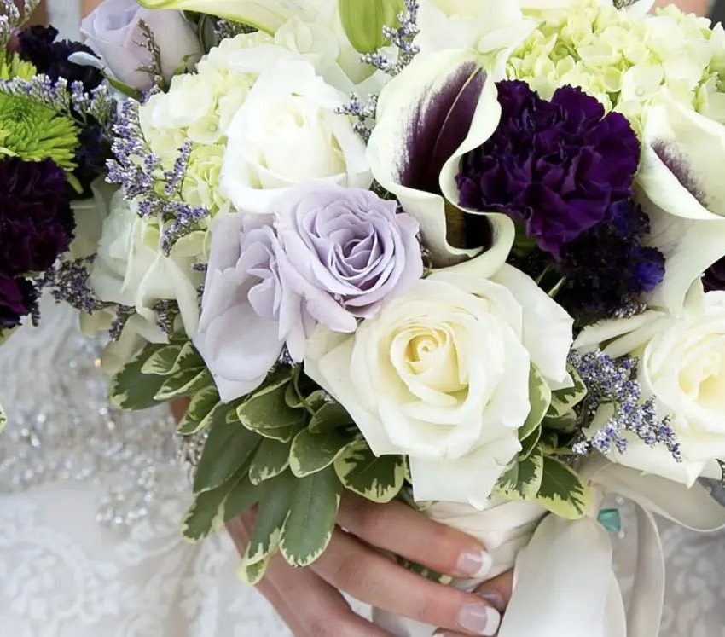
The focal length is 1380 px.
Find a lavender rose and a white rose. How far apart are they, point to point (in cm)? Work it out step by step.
Lavender rose: pixel (298, 278), depth ≈ 44.0 cm
White rose: pixel (448, 376), depth ≈ 47.6 cm
Difference in the image plane ≈ 6.0 cm
Depth difference = 47.6 - 44.0 = 3.6 cm
Distance = √(difference in the image plane² + depth difference²) = √(6.0² + 3.6²) = 7.0 cm
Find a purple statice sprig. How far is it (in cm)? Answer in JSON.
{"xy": [147, 178], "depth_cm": 48.4}
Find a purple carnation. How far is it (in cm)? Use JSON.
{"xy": [552, 165], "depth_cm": 43.8}
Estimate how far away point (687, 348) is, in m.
0.495
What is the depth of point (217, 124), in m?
0.495
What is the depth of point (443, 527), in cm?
58.9
